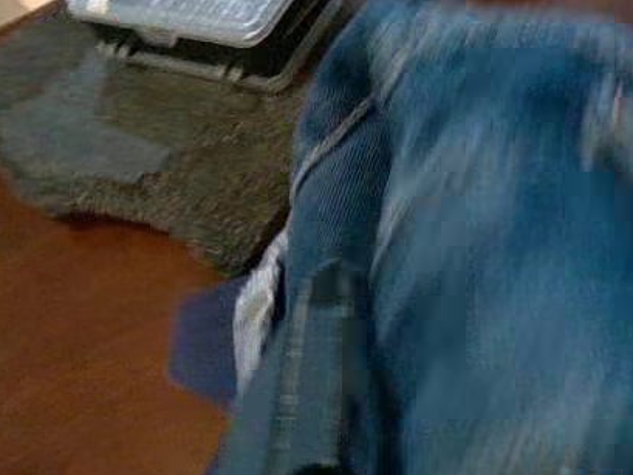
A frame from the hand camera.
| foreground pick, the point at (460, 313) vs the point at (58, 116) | the point at (460, 313) |
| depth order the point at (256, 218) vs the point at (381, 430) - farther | the point at (256, 218) |
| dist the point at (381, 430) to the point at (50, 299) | 29.2 centimeters |
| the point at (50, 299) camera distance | 33.5 centimeters |
